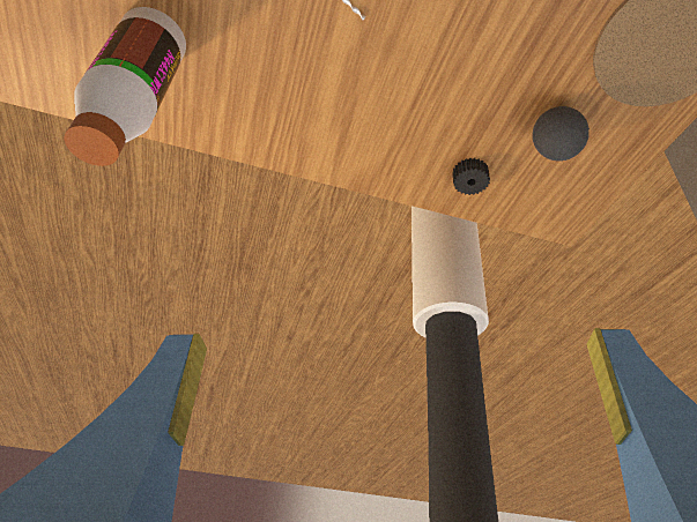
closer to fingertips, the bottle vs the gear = The bottle
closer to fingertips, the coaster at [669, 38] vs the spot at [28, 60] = The coaster
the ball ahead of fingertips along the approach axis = 26.4 cm
